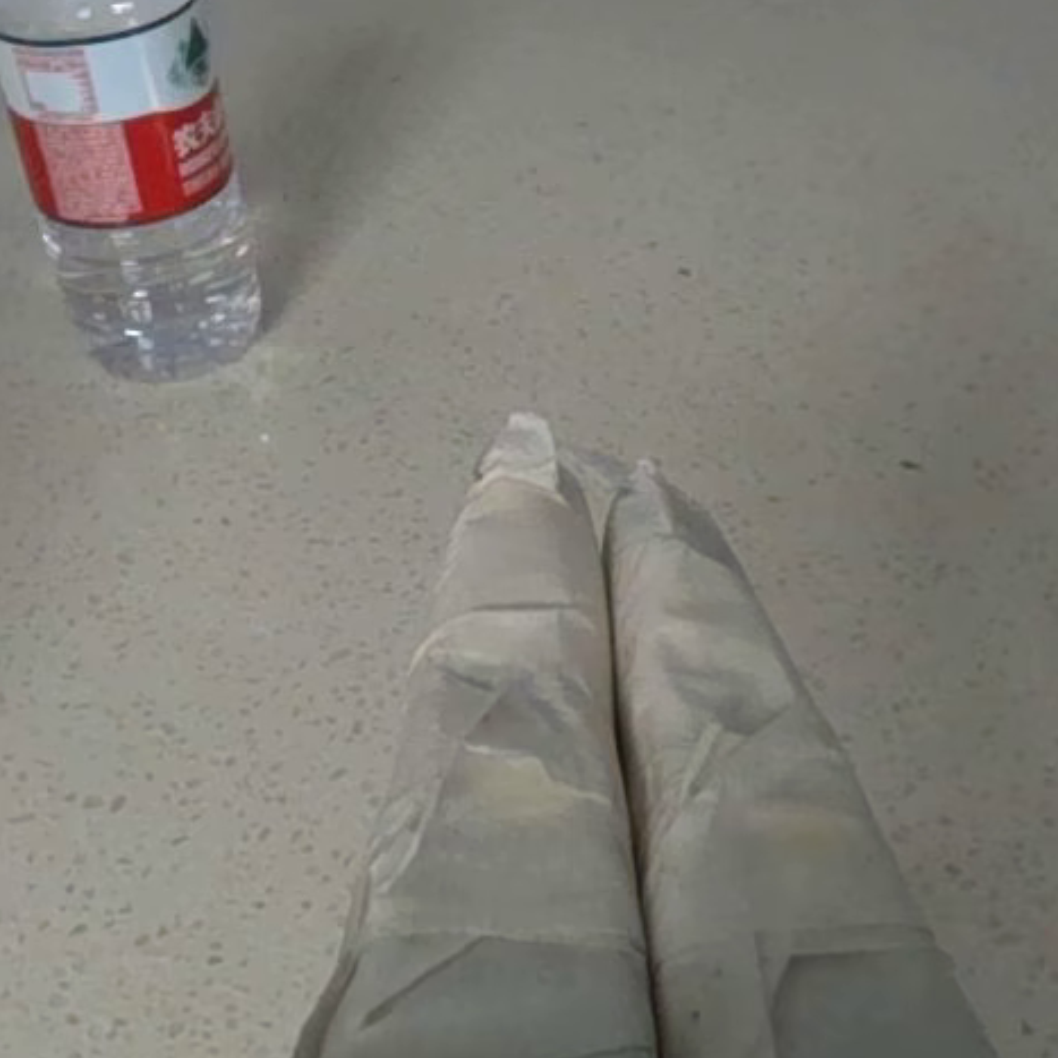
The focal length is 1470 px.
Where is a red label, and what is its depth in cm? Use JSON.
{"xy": [137, 168], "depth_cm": 42.2}
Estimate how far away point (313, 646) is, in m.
0.39
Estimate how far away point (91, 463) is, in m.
0.45
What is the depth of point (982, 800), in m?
0.34
